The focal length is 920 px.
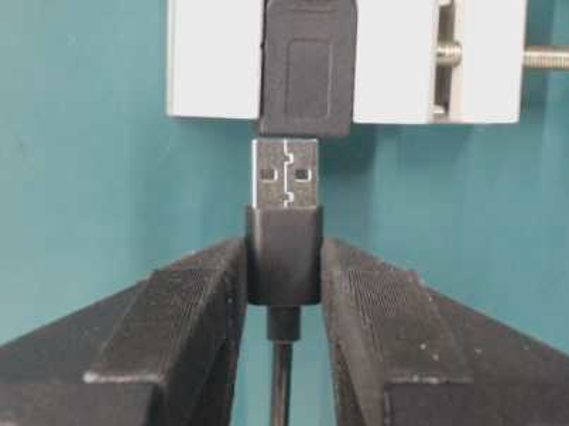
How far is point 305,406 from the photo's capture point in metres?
0.208

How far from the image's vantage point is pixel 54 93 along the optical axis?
190mm

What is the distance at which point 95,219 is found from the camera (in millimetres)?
192

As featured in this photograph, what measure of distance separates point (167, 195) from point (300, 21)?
0.156 feet

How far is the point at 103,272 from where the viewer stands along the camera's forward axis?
193mm

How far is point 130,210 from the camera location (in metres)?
0.192

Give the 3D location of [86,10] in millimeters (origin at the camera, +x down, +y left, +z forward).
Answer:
(-41, 40, 189)

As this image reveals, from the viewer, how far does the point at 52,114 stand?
190 millimetres

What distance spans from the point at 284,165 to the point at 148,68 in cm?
4.0

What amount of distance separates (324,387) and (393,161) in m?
0.053

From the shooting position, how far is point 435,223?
8.13 inches

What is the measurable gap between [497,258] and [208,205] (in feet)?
0.222

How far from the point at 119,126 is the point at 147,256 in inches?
1.09

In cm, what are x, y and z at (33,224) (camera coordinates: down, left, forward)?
(0.3, 5.2, 19.2)

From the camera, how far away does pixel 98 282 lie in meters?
0.193

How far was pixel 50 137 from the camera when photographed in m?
0.191

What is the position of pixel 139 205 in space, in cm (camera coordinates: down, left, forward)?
(-0.2, 3.0, 19.2)
